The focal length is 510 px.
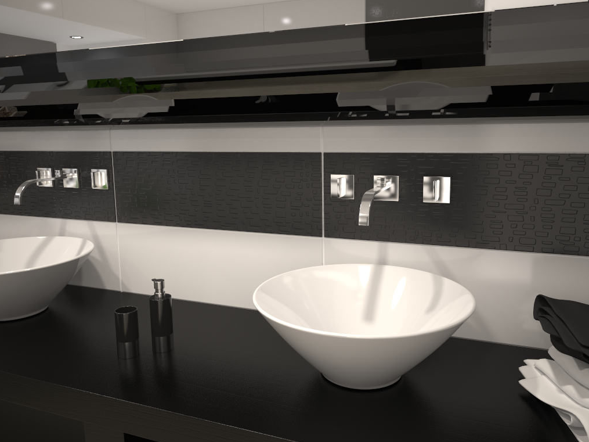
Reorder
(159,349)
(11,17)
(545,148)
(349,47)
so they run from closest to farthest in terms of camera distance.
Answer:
(349,47) → (545,148) → (159,349) → (11,17)

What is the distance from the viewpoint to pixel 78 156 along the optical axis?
2.03m

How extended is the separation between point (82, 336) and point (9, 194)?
3.11 ft

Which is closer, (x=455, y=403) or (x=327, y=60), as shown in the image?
(x=455, y=403)

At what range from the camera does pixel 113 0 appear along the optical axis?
153cm

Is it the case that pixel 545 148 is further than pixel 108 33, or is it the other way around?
pixel 108 33

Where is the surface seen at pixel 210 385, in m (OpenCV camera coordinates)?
(-0.21, 0.41, 1.31)

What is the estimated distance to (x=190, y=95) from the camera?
5.03 ft

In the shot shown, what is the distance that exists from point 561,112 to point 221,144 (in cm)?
105

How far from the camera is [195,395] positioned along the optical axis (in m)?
1.26

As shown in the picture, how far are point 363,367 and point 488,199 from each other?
64 cm

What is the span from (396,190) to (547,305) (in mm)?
517

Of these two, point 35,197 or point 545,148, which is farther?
point 35,197

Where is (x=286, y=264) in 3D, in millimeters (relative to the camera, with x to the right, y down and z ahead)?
(-28, 148, 1757)

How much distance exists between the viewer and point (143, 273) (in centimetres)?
201

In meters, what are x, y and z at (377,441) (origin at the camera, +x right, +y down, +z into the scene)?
(0.17, 0.45, 1.07)

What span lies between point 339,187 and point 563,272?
671 millimetres

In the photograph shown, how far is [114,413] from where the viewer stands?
1265mm

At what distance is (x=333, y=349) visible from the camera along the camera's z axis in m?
1.12

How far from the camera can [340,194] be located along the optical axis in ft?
5.23

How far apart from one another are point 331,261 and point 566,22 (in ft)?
3.09

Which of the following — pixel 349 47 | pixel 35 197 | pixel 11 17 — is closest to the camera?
pixel 349 47

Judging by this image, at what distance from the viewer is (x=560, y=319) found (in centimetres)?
121
